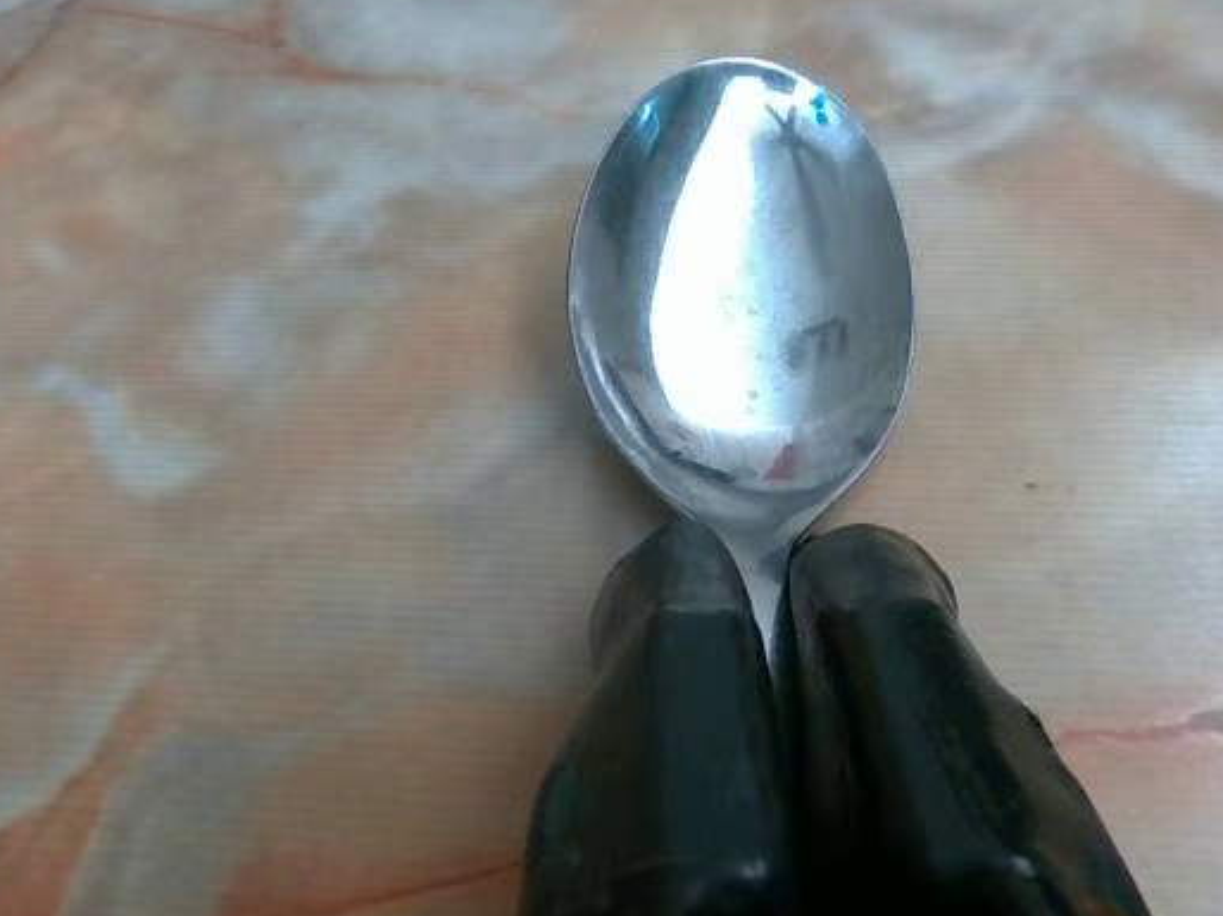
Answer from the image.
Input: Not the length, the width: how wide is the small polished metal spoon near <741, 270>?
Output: 4.9 centimeters
